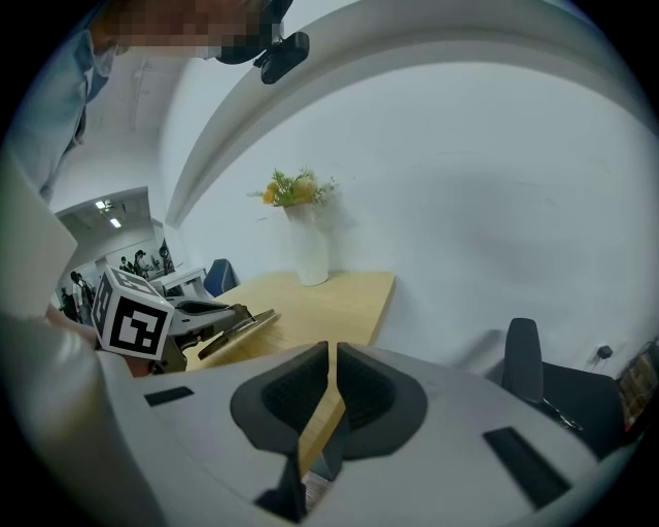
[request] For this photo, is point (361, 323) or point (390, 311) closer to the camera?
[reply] Point (361, 323)
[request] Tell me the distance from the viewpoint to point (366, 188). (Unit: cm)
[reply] ~41.5 cm
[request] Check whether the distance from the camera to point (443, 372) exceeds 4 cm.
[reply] Yes
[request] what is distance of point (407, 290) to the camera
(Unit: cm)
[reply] ~44.4 cm
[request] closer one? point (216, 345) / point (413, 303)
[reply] Point (216, 345)
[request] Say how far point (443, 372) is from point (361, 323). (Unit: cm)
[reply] ~21.0 cm
